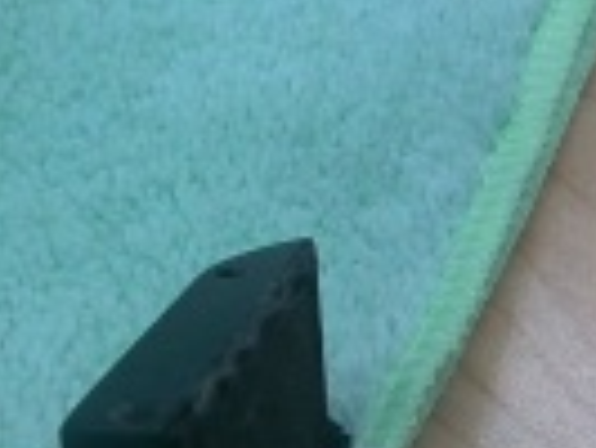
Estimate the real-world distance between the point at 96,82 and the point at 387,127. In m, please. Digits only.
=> 0.044
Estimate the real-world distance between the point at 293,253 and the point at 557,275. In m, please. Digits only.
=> 0.049
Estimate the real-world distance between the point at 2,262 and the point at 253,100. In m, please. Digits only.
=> 0.037
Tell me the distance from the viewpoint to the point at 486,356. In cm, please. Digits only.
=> 12.1
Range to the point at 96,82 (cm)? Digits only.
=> 14.9
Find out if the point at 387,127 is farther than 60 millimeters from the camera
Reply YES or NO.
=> YES
